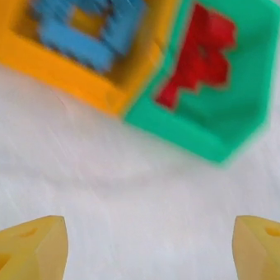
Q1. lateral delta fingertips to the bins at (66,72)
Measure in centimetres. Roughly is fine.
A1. Roughly 7 cm to the left.

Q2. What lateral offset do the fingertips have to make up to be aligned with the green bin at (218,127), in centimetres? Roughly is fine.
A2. 8 cm to the right, more or less.

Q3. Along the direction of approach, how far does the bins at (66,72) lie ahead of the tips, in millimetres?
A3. 183 mm ahead.

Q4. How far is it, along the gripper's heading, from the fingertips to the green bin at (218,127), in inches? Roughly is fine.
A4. 9 in or so.

